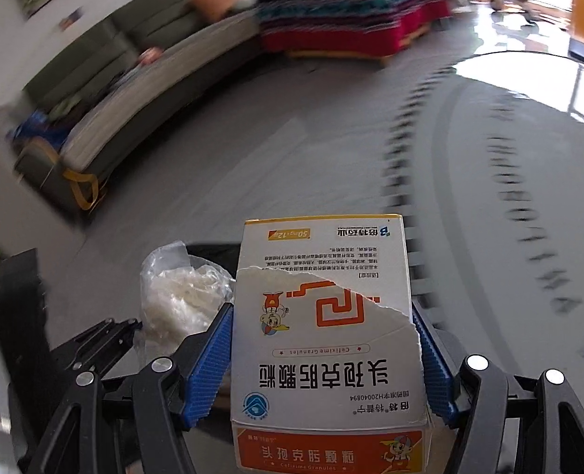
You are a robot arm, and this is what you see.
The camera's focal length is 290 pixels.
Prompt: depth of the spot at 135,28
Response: 1312 millimetres

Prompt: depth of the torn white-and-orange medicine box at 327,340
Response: 93 millimetres

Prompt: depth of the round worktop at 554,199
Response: 179 millimetres

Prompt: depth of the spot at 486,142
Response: 242 millimetres

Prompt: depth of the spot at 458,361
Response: 72 millimetres

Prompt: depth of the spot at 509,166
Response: 216 millimetres

